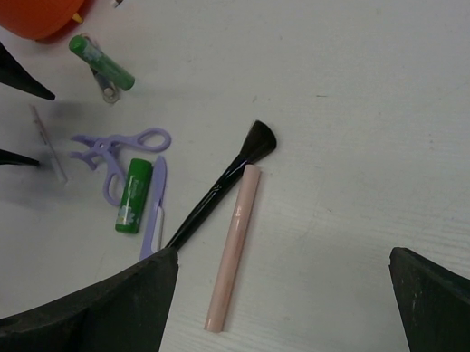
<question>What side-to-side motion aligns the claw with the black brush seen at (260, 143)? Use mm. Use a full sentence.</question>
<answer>Taken left-right from the claw, the black brush seen at (260, 143) is located 18 mm left.</answer>
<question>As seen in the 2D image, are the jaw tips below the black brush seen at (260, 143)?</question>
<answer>Yes.</answer>
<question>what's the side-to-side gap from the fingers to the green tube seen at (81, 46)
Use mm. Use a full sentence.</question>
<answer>The left/right gap between the gripper fingers and the green tube seen at (81, 46) measures 189 mm left.</answer>
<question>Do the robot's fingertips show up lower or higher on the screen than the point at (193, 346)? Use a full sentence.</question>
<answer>The robot's fingertips are higher in the photo.</answer>
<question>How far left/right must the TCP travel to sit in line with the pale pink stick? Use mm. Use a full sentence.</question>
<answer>To be in line with the pale pink stick, the fingertips should slide 35 mm left.</answer>
